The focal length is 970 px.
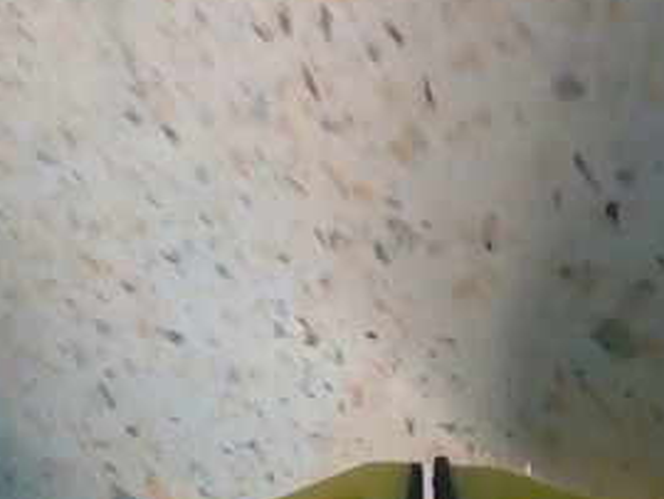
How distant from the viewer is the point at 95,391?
167 mm

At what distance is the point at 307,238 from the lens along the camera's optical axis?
0.113 metres

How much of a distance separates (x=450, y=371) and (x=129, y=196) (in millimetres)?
59

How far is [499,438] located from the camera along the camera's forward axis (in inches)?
3.96

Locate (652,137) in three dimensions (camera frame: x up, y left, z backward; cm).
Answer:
(0.9, -2.6, -7.6)

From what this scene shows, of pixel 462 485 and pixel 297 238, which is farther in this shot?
pixel 297 238

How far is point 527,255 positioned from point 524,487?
2.1 cm

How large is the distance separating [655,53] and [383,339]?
0.157ft

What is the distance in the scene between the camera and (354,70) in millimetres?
99

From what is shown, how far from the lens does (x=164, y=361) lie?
0.147 m

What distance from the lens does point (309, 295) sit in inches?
4.59

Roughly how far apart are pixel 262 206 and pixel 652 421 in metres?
0.053

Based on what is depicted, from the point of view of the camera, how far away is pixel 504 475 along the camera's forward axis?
86mm

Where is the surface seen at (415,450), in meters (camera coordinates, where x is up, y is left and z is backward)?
(-0.022, -0.010, -0.111)

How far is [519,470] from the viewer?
100 millimetres

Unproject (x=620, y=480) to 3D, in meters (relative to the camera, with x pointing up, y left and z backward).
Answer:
(-0.021, -0.027, -0.091)

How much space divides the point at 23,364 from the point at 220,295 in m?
0.071

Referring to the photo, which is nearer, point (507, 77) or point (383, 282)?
point (507, 77)

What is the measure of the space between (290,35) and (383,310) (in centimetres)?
3.2

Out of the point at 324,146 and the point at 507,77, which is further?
the point at 324,146

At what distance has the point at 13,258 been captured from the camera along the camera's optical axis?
0.176m
